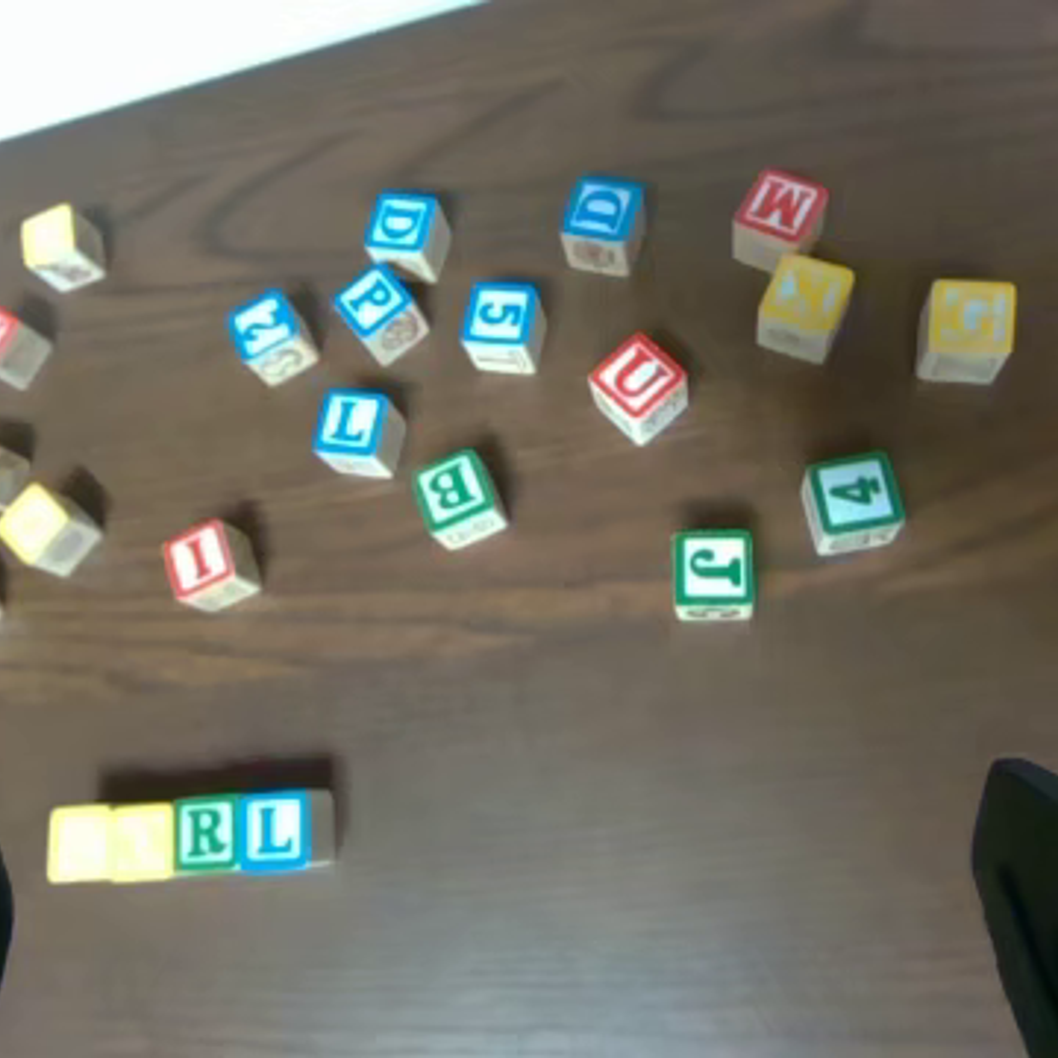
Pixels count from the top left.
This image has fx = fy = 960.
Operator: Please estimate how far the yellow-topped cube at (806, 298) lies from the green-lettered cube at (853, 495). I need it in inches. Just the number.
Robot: 3.4
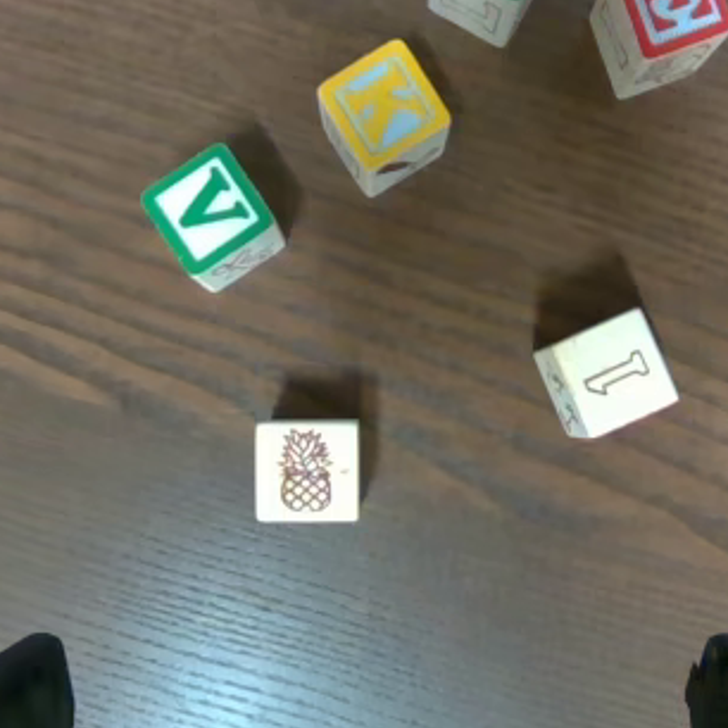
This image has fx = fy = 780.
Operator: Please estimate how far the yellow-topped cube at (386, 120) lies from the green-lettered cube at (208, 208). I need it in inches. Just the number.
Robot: 2.3
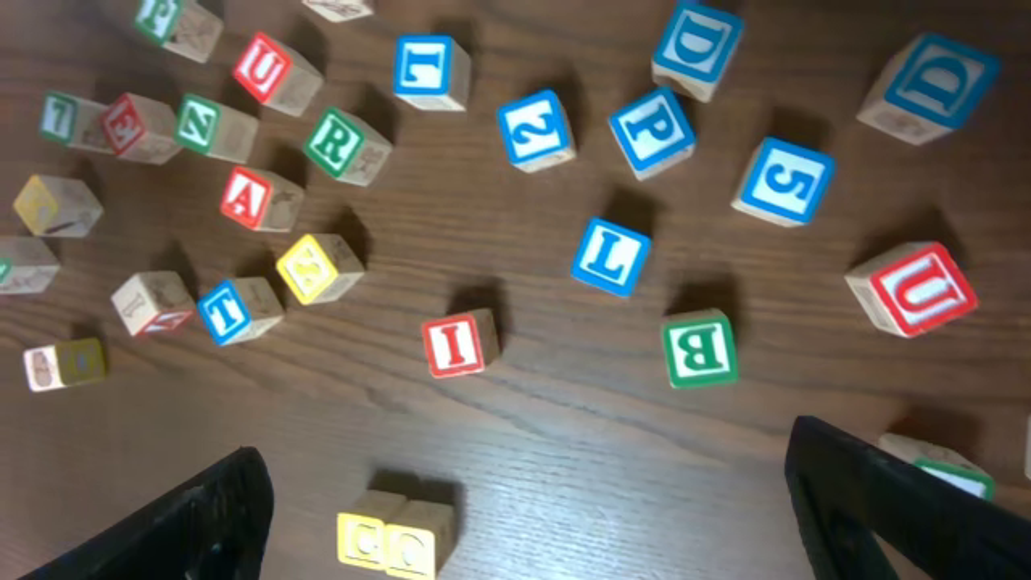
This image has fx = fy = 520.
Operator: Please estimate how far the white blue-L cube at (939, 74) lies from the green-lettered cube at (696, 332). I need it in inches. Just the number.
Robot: 5.5
